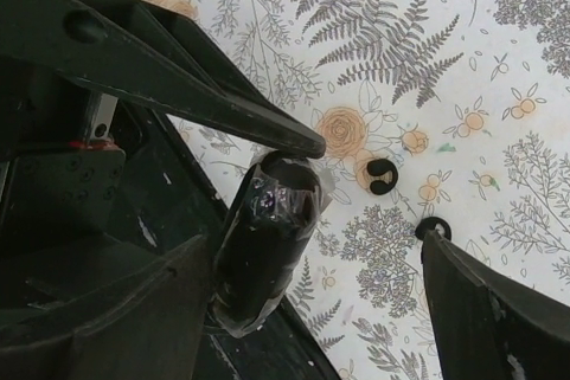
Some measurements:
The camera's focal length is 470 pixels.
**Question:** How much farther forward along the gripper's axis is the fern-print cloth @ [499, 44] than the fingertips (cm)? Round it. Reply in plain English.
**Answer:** The fern-print cloth @ [499, 44]: 21 cm.

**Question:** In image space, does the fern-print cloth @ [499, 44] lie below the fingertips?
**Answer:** No.

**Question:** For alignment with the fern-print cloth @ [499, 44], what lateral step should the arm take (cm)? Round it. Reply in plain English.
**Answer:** Roughly 13 cm to the right for the fern-print cloth @ [499, 44].

